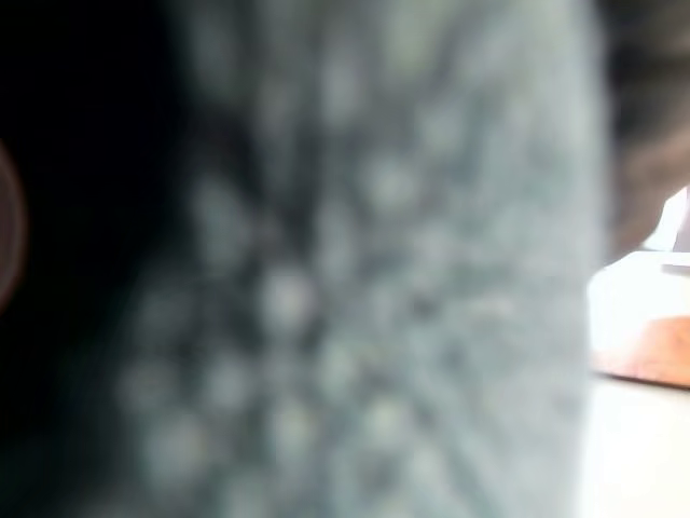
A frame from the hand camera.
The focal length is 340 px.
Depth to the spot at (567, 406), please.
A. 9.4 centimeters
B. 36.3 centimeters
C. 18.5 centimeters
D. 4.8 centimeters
A
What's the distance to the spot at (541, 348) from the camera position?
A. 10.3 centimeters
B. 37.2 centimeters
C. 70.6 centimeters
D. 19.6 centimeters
A
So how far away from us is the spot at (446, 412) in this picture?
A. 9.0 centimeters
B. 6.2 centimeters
A
